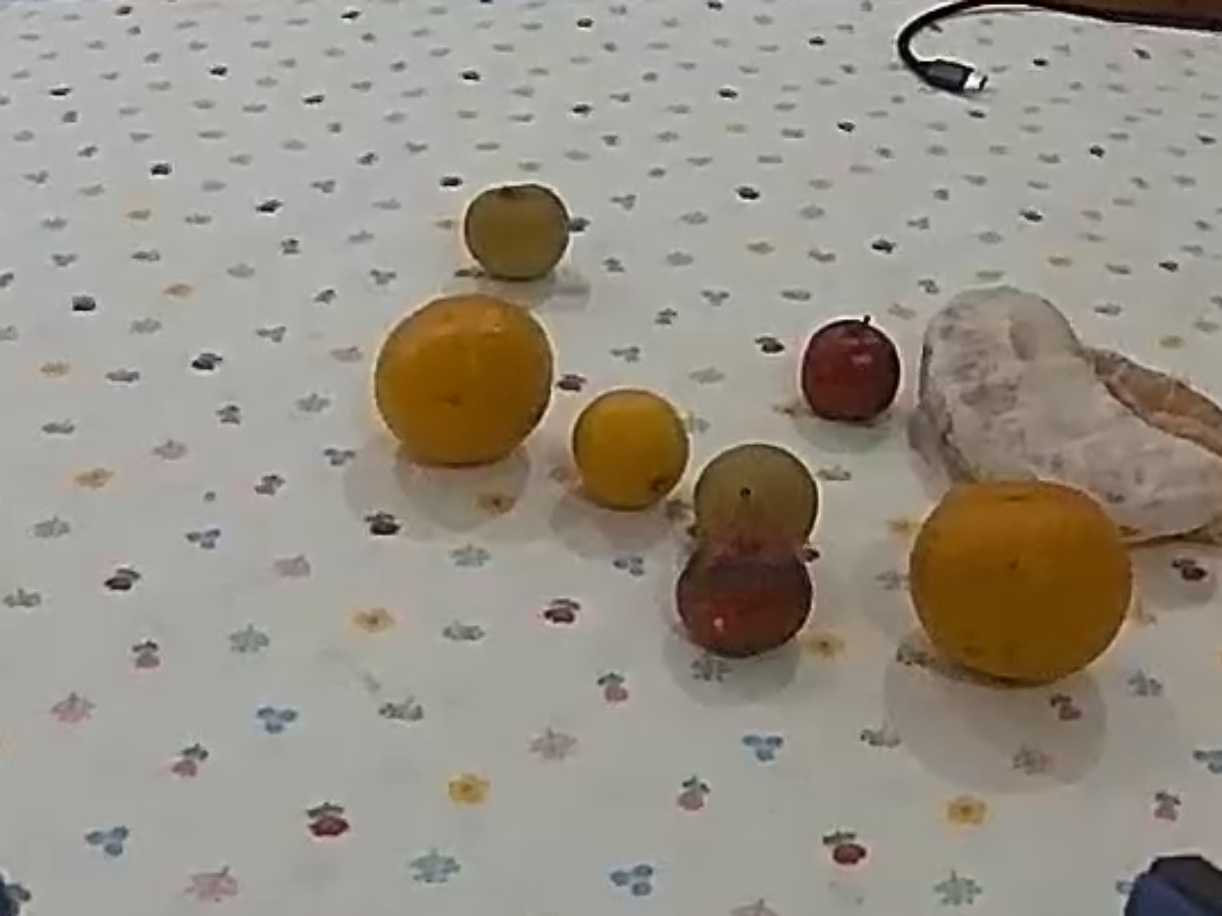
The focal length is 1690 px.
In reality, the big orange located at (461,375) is 3.9 centimetres wide.
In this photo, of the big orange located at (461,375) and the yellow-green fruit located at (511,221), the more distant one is the yellow-green fruit.
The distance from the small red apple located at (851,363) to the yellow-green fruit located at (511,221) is 10.3 centimetres.
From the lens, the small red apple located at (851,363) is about 39.9 centimetres away.
